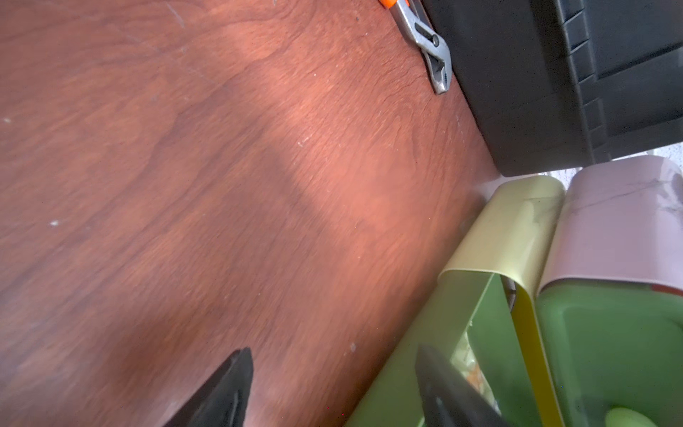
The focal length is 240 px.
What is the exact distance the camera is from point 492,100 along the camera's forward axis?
0.28 metres

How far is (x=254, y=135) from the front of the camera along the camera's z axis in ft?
0.42

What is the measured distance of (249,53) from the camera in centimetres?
13.0

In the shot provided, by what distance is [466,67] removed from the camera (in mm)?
270

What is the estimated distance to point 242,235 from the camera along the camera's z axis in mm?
120

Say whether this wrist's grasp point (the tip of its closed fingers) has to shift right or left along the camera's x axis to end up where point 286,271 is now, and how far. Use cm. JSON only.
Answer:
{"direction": "left", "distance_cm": 2.8}

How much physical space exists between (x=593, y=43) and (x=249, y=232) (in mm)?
316

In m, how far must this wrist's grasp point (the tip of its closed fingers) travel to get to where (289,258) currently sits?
0.06

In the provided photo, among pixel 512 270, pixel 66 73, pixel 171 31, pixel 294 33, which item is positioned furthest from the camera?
pixel 512 270

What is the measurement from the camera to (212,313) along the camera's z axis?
0.357ft

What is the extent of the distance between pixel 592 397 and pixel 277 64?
0.967 ft

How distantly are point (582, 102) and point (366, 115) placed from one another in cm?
22.8

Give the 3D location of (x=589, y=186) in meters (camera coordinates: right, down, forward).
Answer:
(0.230, -0.026, 0.217)

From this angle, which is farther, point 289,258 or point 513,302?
point 513,302

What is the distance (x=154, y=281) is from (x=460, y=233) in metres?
0.27

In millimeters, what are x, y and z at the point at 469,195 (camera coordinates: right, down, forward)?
(157, -23, 284)

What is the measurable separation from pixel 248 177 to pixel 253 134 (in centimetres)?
2.2

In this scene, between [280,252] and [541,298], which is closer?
[280,252]

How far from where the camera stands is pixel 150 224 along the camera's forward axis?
0.10m

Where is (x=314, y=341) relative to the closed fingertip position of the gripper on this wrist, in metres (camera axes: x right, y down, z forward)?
(-0.014, 0.018, 0.045)

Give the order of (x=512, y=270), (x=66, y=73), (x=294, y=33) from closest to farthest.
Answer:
(x=66, y=73) → (x=294, y=33) → (x=512, y=270)

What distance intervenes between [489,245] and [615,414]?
12.3 cm

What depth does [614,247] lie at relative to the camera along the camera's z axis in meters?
0.15

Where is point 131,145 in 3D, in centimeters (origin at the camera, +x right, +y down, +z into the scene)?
(-8.3, -2.7, 9.6)

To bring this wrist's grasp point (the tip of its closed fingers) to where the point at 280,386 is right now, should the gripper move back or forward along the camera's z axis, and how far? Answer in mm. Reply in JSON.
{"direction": "forward", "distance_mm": 29}

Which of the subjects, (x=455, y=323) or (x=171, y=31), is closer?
(x=171, y=31)

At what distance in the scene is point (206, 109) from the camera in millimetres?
114
